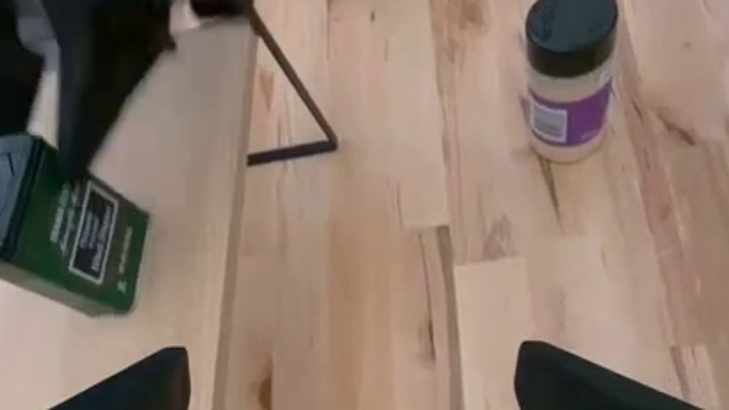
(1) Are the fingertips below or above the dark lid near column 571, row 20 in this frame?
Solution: below
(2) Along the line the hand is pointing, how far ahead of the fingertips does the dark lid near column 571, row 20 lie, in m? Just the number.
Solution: 0.228
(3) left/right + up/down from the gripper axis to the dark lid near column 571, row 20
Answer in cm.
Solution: 12.7 to the right, 7.8 up
